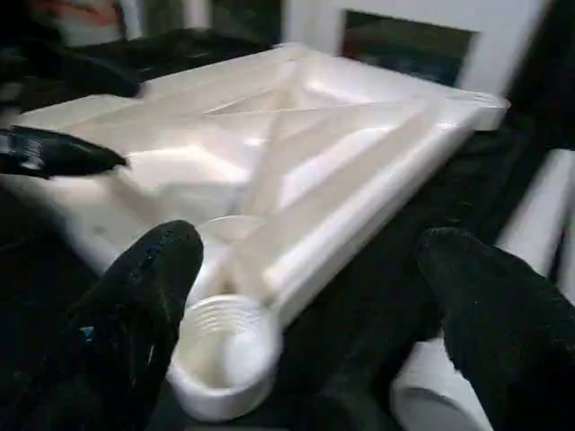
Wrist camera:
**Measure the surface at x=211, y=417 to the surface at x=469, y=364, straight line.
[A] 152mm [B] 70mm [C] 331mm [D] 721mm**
A

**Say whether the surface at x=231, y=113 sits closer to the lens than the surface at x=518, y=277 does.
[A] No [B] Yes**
A

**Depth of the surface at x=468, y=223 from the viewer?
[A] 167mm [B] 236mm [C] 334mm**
C

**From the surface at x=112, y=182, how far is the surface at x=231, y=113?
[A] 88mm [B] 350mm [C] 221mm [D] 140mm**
C

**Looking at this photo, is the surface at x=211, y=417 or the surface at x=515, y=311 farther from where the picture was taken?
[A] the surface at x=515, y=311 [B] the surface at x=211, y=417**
B

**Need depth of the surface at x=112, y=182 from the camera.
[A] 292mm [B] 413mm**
A

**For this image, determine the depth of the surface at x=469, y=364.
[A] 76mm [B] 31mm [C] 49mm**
A

